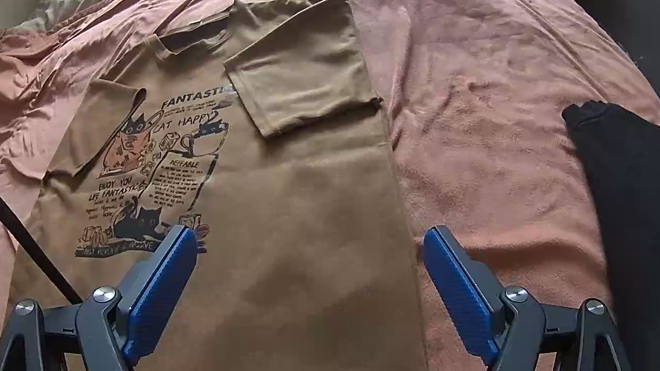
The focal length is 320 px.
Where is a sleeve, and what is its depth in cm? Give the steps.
Pixel: (303, 72)
Edges: (234, 87), (358, 47)
Apparent span = sqrt((358 - 234)**2 + (87 - 47)**2) = 130 px
Physical span ~ 16.8 cm
Depth = focal length * physical span / apparent span = 320 * 16.8 / 130 = 41.4 cm
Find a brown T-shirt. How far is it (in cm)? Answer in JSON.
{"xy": [240, 126], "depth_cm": 35.6}
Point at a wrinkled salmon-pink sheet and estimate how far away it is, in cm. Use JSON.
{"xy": [478, 54], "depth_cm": 36.6}
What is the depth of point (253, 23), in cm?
47.6
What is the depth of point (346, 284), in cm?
22.8
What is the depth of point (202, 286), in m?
0.242
